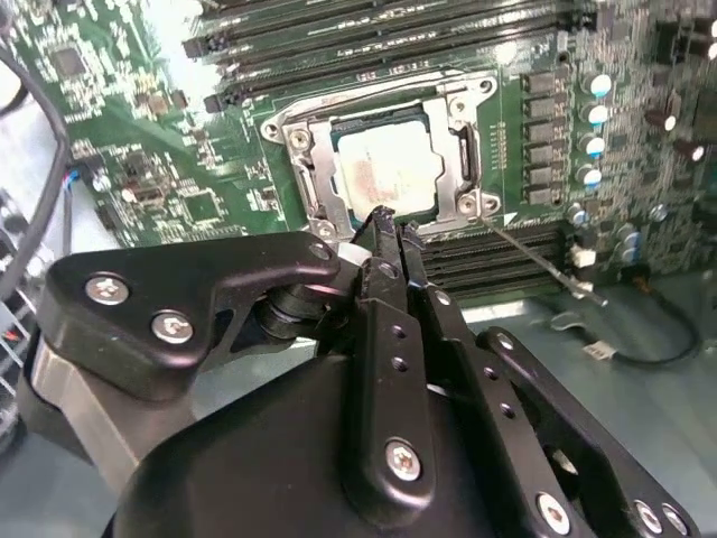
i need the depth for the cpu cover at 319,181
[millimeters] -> about 203 millimeters
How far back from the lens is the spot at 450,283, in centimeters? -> about 24.0 centimeters
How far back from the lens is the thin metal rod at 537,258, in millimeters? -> about 229 millimeters
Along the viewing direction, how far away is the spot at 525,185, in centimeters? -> about 21.1 centimeters
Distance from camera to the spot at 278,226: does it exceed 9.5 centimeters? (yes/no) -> yes
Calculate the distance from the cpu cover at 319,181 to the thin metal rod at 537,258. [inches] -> about 4.7 inches
